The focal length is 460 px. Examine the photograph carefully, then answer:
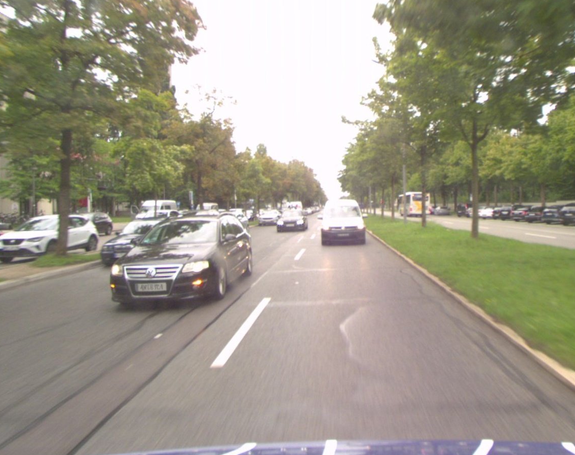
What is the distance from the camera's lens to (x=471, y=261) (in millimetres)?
10545

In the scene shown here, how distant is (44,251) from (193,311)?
10139 millimetres

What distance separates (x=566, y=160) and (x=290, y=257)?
30.4 meters

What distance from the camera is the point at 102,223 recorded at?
32041mm

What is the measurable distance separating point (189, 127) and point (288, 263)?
48.1ft

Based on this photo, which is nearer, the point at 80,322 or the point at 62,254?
the point at 80,322

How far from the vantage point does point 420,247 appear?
14.4m

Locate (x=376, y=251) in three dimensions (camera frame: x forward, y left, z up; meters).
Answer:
(15.48, -3.10, -0.82)

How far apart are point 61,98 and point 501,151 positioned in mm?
49962

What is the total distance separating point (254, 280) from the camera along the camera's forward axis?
10.6 metres

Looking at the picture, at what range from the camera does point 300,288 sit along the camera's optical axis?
947cm

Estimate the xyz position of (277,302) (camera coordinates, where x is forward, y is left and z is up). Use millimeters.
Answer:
(8220, 113, -1303)

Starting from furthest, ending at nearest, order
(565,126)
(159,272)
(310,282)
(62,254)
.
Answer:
(565,126) > (62,254) > (310,282) > (159,272)

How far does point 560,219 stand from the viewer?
31334 millimetres

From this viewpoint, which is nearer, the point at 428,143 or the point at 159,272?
the point at 159,272

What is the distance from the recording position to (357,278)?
10.2 metres

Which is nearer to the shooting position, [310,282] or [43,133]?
[310,282]

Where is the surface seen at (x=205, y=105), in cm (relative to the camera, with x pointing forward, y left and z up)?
(2808, 475, 731)

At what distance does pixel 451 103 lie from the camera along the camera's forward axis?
13.1m

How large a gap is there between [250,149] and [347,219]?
82.6 ft

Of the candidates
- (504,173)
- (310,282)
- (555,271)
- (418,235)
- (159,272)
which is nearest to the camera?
(159,272)

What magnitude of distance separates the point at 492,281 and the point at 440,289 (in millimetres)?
934

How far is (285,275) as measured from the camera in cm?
1134
